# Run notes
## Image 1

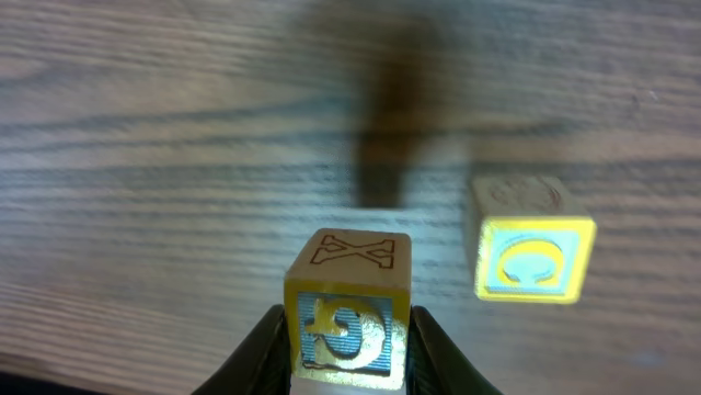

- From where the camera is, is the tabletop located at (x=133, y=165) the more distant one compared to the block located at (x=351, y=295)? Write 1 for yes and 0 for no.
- 1
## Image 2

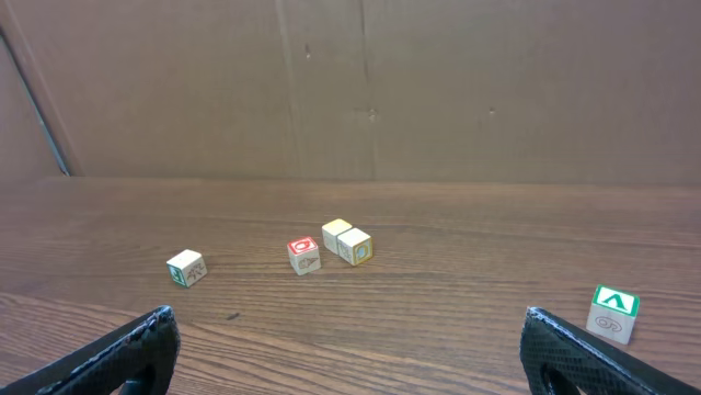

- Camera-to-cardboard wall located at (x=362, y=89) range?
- 59.7 cm
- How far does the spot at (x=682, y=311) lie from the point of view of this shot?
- 31.6 cm
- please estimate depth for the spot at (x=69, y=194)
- 76.8 cm
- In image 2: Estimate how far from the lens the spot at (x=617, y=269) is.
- 37.3 cm
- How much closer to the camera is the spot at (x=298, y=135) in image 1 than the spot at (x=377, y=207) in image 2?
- 43.0 cm
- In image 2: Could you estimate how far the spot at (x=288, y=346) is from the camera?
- 32.9 cm
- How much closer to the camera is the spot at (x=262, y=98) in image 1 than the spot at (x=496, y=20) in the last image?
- 37.5 cm
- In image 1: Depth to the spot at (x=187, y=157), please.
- 14.0 cm
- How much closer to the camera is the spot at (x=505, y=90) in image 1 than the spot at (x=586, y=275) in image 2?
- 25.7 cm
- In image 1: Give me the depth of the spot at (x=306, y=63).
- 11.7 cm
